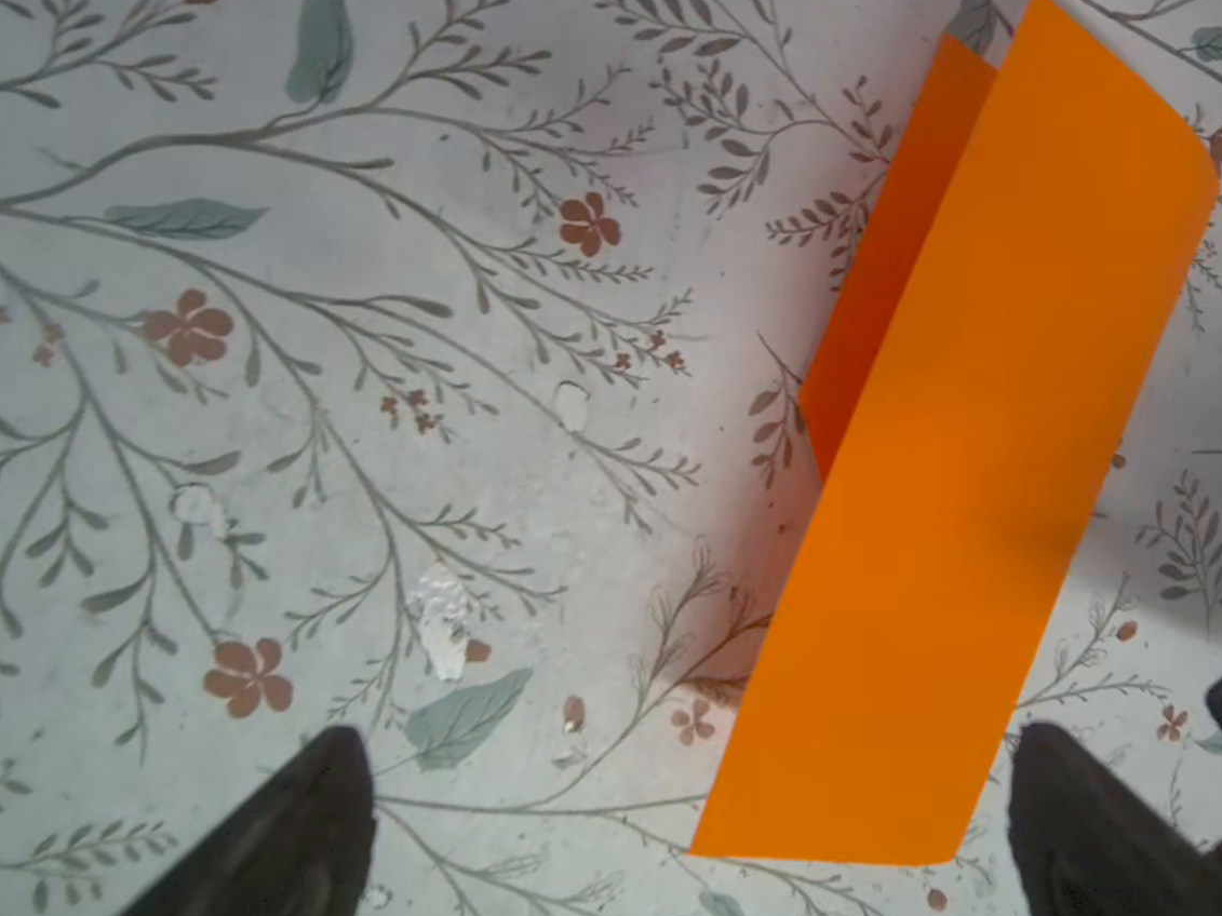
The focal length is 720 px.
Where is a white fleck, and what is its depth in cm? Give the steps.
Location: (439, 600)
Endpoints: (428, 568), (463, 673)
Size in the image = √((463 - 428)² + (673 - 568)²) = 111 px
Real size ≈ 2.6 cm
Depth = focal length × real size / size in the image = 720 × 2.6 / 111 = 16.9 cm
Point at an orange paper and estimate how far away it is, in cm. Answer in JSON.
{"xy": [1036, 302], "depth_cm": 17.6}
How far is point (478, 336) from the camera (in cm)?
17.5
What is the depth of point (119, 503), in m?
0.158
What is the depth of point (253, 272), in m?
0.161
